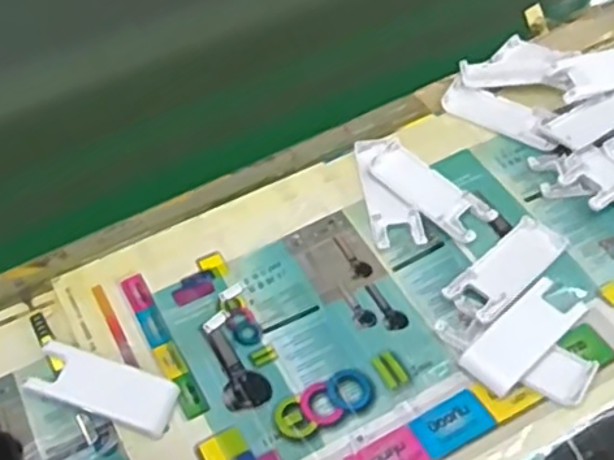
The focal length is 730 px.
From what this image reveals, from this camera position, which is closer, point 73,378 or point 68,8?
point 73,378

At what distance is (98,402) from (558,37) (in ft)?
1.869

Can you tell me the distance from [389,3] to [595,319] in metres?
0.405

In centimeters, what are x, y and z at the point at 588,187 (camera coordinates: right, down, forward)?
(22.4, -3.4, 60.4)

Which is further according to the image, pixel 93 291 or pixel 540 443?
pixel 93 291

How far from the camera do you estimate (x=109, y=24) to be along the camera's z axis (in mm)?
759

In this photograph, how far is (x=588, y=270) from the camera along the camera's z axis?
1.886 ft

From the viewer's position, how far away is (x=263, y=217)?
0.600 m

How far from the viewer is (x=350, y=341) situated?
54.1cm

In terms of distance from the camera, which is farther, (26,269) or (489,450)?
(26,269)

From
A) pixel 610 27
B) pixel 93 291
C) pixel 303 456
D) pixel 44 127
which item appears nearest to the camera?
pixel 303 456

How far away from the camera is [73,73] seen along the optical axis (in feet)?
2.353

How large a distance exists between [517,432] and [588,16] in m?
0.468

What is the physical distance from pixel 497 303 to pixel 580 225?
4.62 inches

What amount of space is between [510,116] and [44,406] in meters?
0.462

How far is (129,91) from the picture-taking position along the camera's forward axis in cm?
70.4

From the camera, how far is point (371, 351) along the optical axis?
1.762ft

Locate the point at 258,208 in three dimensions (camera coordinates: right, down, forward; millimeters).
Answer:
(-41, -18, 604)

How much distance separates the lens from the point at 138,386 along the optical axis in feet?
1.632

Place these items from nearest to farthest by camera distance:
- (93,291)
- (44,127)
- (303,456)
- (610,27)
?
(303,456), (93,291), (44,127), (610,27)

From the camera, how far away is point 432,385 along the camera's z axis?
522 millimetres

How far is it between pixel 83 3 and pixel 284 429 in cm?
53.0

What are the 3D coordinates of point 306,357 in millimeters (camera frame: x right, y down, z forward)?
(-1, 93, 530)
